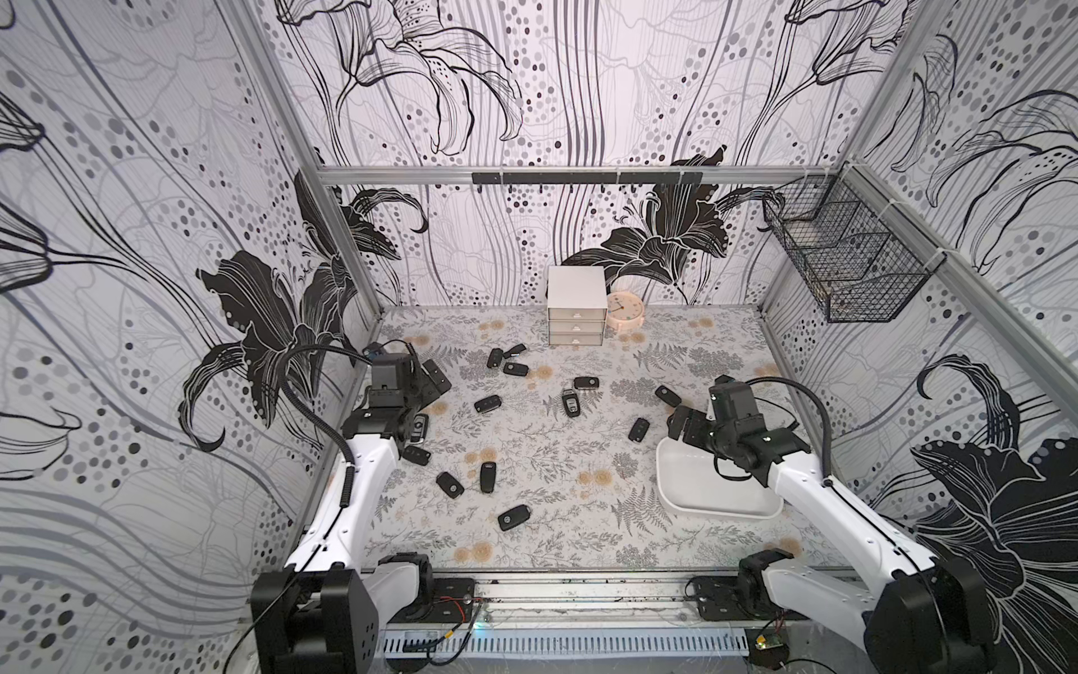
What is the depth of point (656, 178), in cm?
93.9
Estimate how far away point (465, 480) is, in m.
0.90
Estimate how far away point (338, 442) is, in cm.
52.0
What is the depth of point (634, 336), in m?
1.16
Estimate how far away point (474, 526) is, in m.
0.85
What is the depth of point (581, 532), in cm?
83.0
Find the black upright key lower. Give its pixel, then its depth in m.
(488, 469), 0.903 m
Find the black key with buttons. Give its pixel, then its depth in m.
(493, 401), 1.019 m
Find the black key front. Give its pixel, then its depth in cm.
(511, 518), 83.5 cm
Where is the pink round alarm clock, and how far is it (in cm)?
(624, 308), 119.5 cm
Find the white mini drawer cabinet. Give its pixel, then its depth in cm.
(577, 294), 106.9 cm
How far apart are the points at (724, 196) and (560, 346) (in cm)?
56.0
